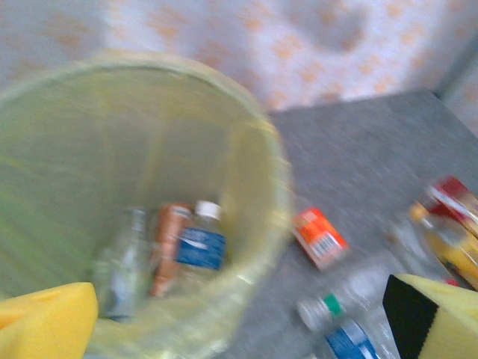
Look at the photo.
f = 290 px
[request] how far is the hand from the barcode @ (326, 244) at the finger tips
Give it in cm. Format: JSON
[reply] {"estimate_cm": 37.2}
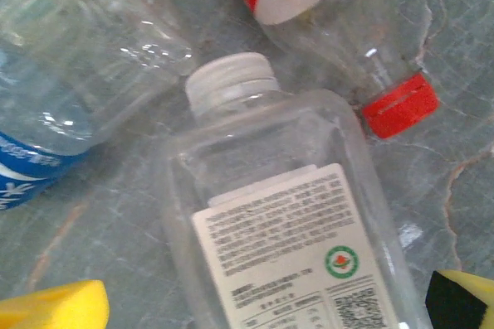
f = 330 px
[request] how far is the hand from the barcode @ (359, 309) at the finger tips
Give it in cm. Format: JSON
[reply] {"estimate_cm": 4.9}
